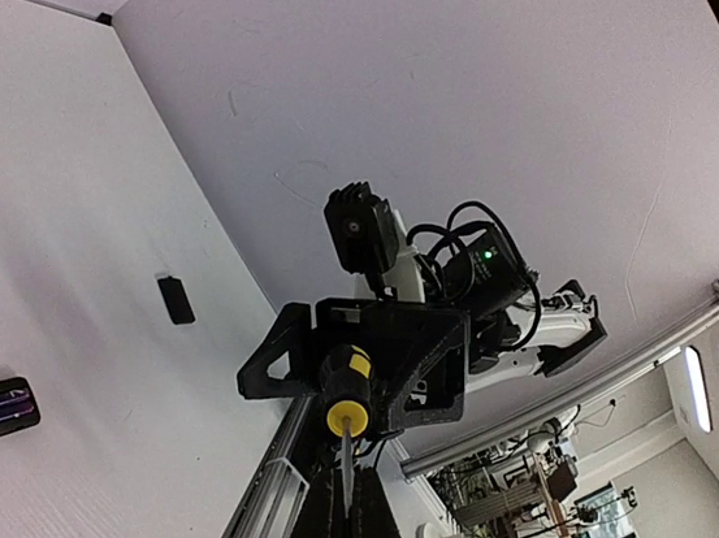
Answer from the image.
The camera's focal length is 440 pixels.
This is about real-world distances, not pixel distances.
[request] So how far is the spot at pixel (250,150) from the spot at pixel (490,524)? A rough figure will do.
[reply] roughly 333 centimeters
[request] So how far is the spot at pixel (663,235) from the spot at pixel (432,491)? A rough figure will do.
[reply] roughly 71 centimeters
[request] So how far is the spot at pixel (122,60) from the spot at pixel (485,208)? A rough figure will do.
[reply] roughly 65 centimeters
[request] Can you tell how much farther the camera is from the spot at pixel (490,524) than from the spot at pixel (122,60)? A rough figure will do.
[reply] That's about 231 centimeters.
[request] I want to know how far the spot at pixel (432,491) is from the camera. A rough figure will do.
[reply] 90 centimeters or so.
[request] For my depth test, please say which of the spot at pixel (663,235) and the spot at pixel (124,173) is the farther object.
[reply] The spot at pixel (663,235).
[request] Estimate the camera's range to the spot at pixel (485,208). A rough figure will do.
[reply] Around 68 centimeters.
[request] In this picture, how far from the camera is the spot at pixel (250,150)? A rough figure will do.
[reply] Roughly 70 centimeters.
